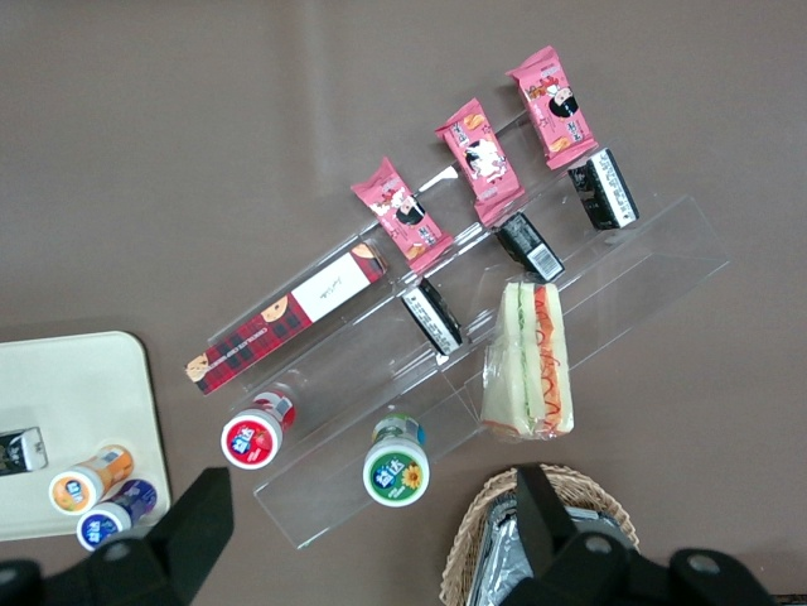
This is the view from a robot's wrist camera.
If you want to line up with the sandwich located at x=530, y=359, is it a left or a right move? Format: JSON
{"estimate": "right"}
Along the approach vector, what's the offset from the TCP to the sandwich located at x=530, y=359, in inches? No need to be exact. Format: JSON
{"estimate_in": 10}
